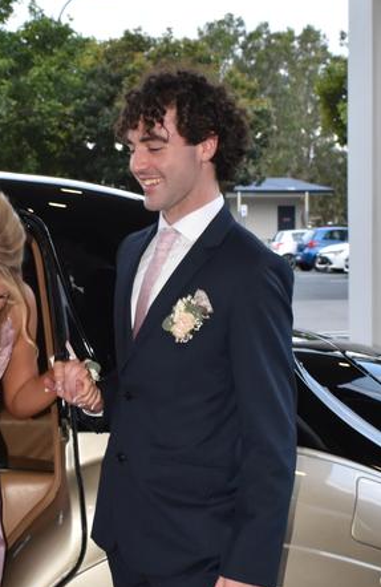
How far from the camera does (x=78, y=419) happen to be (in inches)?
126

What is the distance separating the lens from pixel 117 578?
2.87m

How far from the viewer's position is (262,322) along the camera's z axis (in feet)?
8.58

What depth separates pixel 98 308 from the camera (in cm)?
331

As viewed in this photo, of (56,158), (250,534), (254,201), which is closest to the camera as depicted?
(250,534)

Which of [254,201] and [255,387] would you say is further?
[254,201]

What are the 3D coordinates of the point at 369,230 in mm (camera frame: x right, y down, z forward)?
(1281, -452, 8707)

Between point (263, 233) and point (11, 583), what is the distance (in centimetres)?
6613

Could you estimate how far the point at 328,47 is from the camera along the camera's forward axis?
69.8 meters

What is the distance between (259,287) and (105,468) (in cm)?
61

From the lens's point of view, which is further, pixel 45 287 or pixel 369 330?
pixel 369 330

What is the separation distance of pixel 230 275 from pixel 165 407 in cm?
33

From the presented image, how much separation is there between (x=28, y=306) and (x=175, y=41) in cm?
3062

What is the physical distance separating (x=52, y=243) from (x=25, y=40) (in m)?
26.5

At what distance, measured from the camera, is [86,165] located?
29927 mm

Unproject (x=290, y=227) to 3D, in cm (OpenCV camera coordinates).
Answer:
(568, -377, 6941)

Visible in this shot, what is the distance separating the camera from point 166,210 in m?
2.81

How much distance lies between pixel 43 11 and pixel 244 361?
2870 centimetres

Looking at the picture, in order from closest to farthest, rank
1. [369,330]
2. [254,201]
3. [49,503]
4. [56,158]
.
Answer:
[49,503] → [369,330] → [56,158] → [254,201]

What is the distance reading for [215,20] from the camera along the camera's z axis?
66.6m

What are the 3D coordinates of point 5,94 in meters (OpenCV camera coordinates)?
(-4.15, -4.46, 26.83)

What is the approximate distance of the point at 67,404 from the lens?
317 centimetres

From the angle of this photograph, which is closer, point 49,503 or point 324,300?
point 49,503
